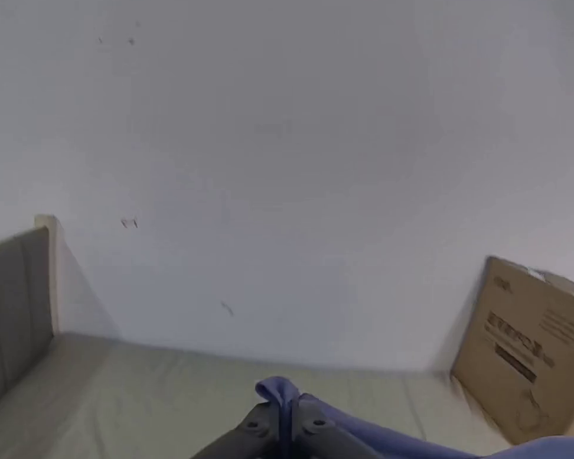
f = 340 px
(1) Quick one: the spot at pixel <243, 84> or the spot at pixel <104, 429>, which is farther out from the camera?
[A] the spot at pixel <104, 429>
[B] the spot at pixel <243, 84>
Solution: B
(2) Determine whether the spot at pixel <504, 18> is positioned at a distance of less than 70 centimetres from the camera.
[A] No
[B] Yes
Solution: A
(3) Which object has the greater depth, the spot at pixel <80, 318> or the spot at pixel <251, 452>?
[A] the spot at pixel <80, 318>
[B] the spot at pixel <251, 452>
Solution: A
(4) The spot at pixel <341, 362> — depth?
[A] 173.6 centimetres
[B] 110.9 centimetres
[C] 45.3 centimetres
[D] 70.9 centimetres
Solution: B
